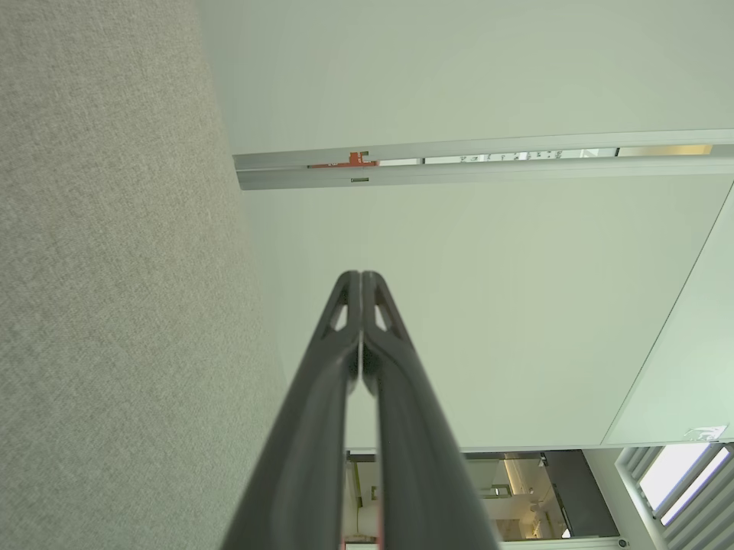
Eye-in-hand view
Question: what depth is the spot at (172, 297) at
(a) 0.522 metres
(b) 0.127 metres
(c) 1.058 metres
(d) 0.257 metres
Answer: (d)

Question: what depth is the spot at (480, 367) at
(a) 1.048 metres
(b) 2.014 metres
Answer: (a)

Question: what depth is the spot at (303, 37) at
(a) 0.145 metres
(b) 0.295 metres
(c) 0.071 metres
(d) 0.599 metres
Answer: (d)

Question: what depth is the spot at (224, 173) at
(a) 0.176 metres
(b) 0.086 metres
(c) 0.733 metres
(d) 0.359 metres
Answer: (d)

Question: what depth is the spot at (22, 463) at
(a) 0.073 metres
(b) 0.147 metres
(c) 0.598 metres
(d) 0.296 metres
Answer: (b)

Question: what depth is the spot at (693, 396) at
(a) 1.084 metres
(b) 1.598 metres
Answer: (a)

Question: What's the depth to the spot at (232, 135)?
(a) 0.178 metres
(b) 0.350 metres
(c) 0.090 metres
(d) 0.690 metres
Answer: (d)

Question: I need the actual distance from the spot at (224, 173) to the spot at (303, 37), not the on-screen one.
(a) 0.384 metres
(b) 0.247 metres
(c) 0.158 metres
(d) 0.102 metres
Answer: (a)

